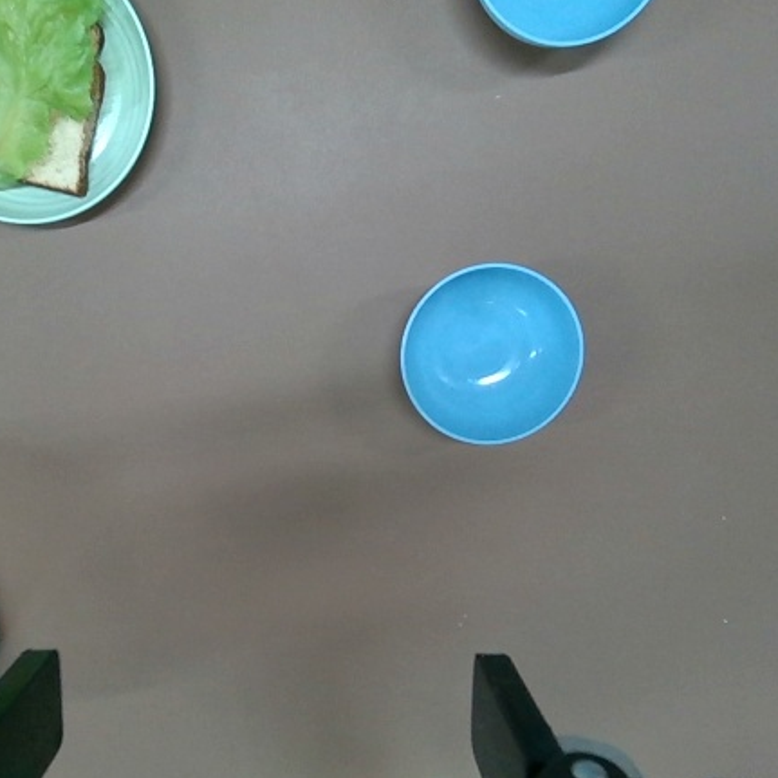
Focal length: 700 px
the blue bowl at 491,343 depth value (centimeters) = 55
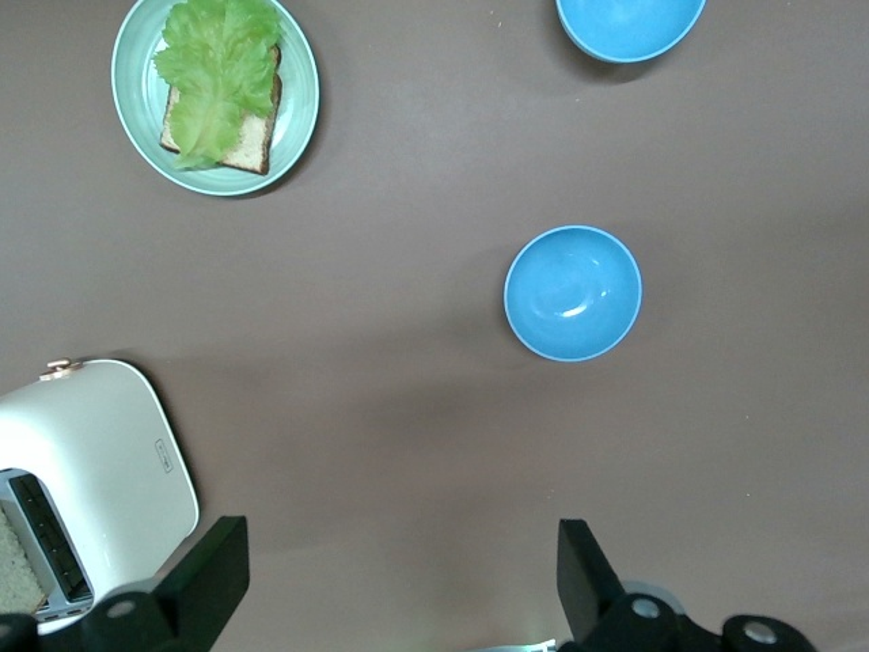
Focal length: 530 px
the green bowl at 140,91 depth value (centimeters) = 51
